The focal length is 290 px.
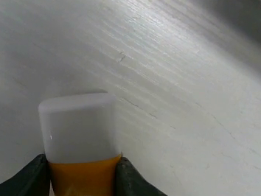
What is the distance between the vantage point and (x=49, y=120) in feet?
0.40

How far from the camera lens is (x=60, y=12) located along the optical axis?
11.9cm

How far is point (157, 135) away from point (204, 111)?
0.083 feet

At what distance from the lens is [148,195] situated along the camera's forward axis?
0.09 meters

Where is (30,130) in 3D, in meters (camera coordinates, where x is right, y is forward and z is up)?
(-0.048, 0.135, -0.015)

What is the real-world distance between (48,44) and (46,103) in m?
0.03

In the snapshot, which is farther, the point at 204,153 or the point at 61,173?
the point at 204,153

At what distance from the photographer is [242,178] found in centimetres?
16.3

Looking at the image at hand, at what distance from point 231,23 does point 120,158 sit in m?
0.08

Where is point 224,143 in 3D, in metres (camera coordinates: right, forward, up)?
(0.048, 0.153, -0.023)

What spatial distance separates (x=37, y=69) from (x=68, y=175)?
50 mm

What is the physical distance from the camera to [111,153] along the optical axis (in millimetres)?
130

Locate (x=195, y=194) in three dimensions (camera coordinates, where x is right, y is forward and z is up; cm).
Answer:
(3.6, 16.3, -5.5)

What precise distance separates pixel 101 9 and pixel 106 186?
3.05 inches

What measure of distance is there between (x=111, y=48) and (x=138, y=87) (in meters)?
0.02

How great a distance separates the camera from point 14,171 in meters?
0.14

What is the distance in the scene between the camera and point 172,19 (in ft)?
0.42

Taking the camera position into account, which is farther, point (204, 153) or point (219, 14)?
point (204, 153)

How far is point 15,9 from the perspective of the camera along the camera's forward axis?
4.55 inches

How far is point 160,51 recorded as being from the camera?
0.13m
